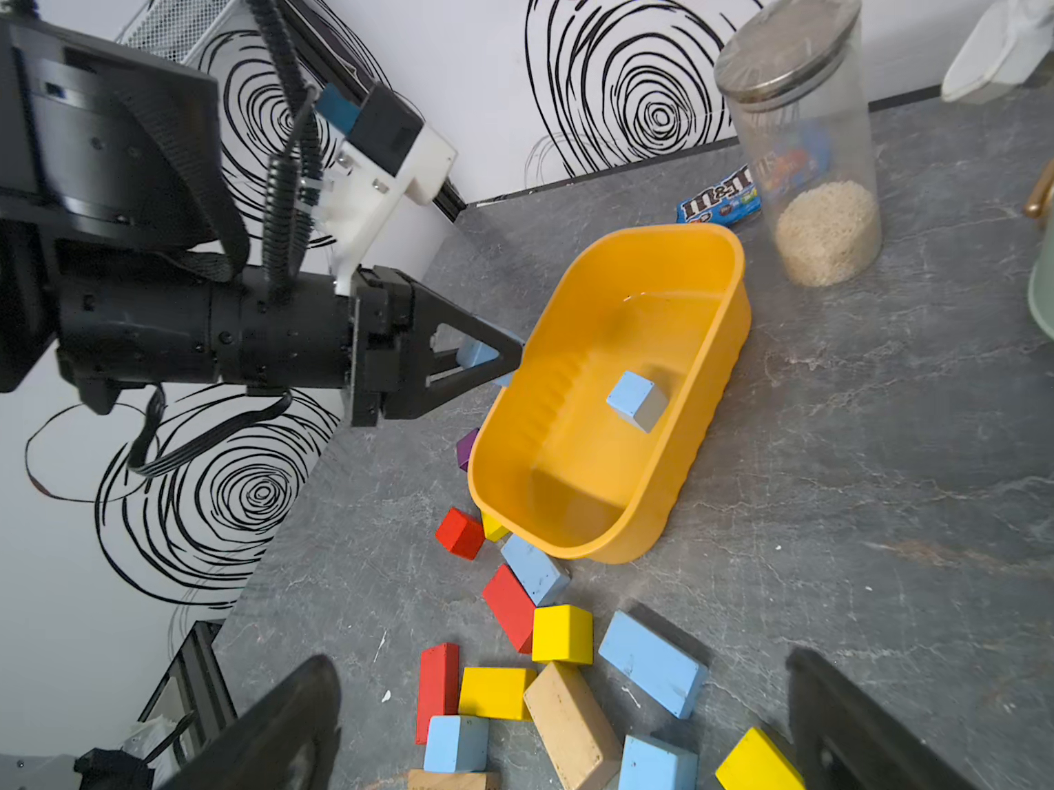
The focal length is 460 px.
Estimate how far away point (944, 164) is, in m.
0.32
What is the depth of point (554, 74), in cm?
55.2
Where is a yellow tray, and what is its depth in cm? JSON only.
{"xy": [577, 480], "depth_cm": 37.9}
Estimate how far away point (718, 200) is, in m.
0.42
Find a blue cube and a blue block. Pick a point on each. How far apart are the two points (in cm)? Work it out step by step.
Blue cube: pixel (458, 733), depth ≈ 30.7 cm
Blue block: pixel (646, 658), depth ≈ 27.4 cm
Gap across the image ≈ 13.4 cm
Depth gap = 30.7 − 27.4 = 3.3 cm
Distance = √(gap across the image² + depth gap²) = √(13.4² + 3.3²) = 13.8 cm
